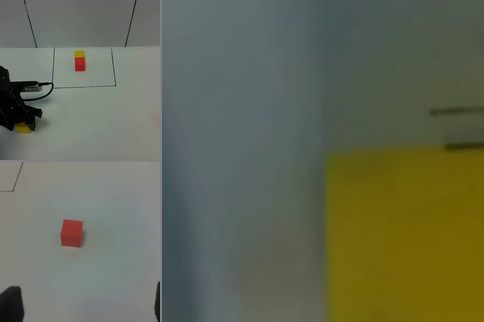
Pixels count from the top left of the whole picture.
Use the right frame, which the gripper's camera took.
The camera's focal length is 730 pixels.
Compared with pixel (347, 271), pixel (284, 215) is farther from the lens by 2.5 centimetres.
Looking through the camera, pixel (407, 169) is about 9.9 centimetres away.
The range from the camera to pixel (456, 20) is 9.4 centimetres.
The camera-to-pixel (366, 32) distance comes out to 9.6 centimetres.
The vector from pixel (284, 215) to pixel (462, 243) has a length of 3.2 centimetres.
